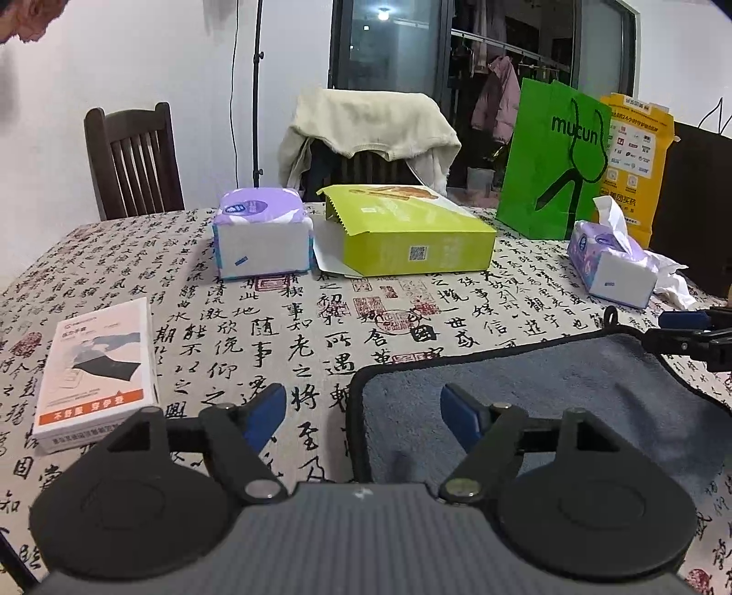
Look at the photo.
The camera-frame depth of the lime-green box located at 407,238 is 34 centimetres.
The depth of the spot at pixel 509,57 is 210 centimetres.
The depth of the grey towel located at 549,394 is 21 centimetres.
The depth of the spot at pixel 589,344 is 26 centimetres.
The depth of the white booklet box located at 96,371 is 18 centimetres.
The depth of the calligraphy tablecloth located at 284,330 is 27 centimetres.
